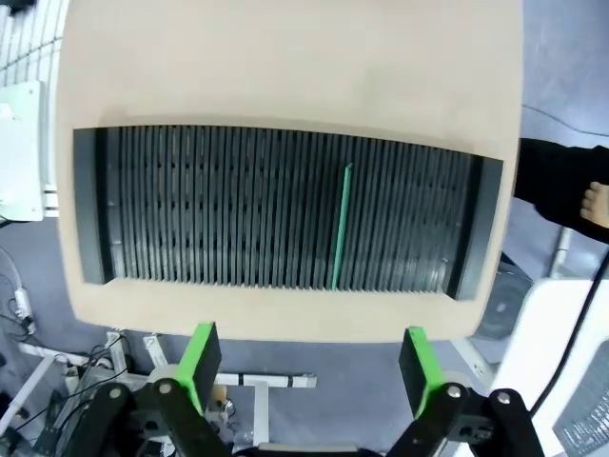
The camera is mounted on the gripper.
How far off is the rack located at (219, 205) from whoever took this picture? 35.2 cm
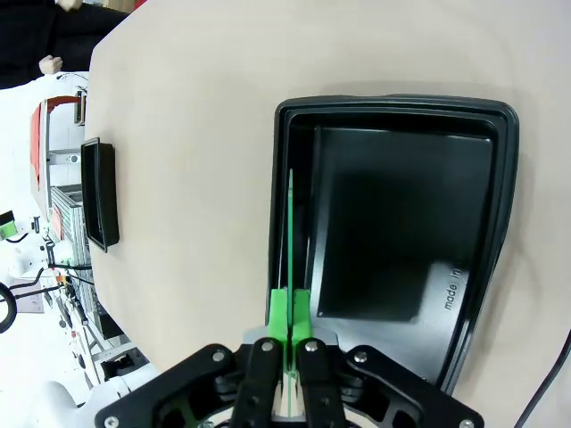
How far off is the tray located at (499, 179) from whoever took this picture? 11.8 cm
